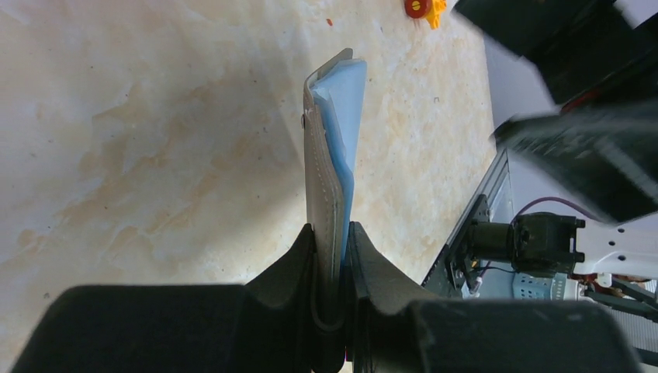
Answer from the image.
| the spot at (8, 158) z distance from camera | 13.1 cm |
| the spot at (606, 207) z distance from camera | 15.6 cm |
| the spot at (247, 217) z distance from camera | 22.0 cm |
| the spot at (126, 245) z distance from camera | 16.4 cm |
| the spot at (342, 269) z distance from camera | 9.5 cm |
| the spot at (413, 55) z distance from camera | 40.3 cm |
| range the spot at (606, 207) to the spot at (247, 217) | 19.6 cm |
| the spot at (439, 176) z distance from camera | 47.3 cm |
